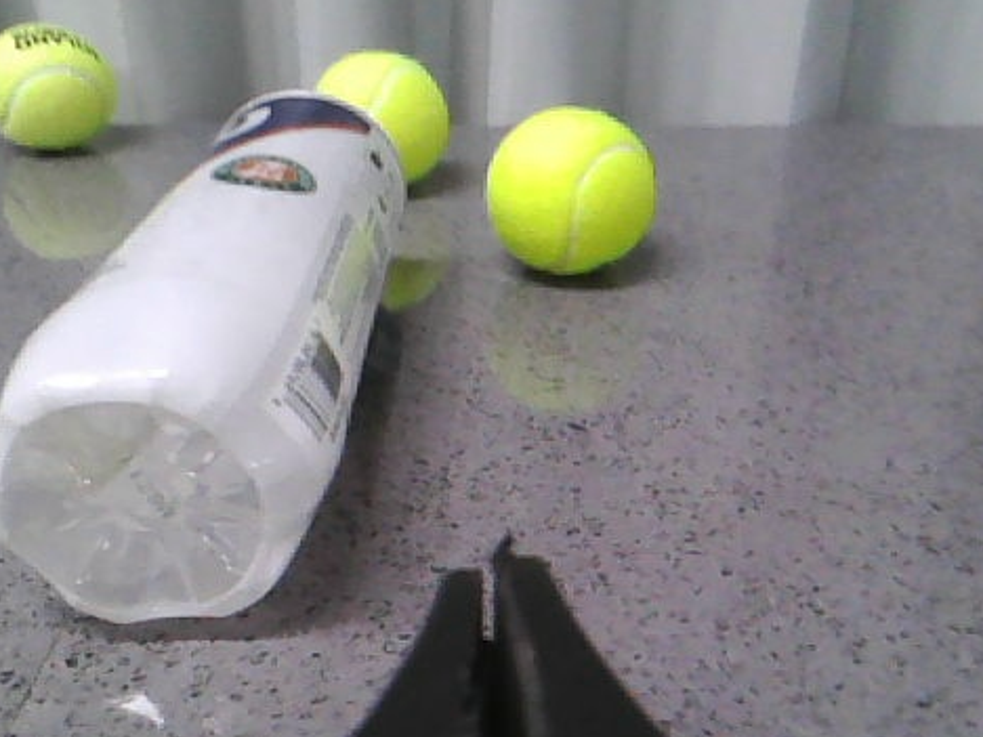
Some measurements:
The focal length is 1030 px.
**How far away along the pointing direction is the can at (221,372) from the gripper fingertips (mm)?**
98

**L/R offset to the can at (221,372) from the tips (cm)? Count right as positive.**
-5.6

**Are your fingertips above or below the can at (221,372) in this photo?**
below

